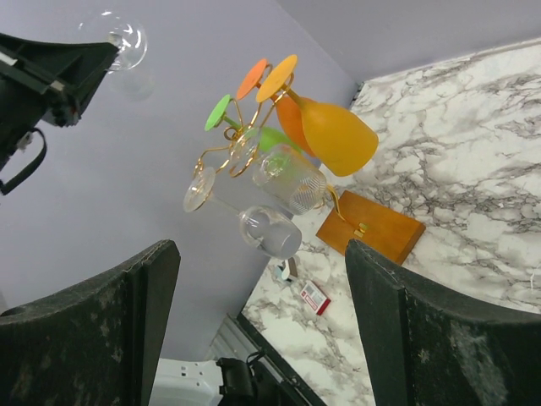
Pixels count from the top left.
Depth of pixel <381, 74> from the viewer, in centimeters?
86.9 centimeters.
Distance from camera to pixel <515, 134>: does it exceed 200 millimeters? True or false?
True.
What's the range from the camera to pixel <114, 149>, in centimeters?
68.3 centimeters.
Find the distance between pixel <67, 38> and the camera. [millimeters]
616 millimeters.
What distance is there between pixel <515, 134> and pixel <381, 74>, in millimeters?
435 millimeters.
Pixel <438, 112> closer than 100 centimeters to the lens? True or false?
True.
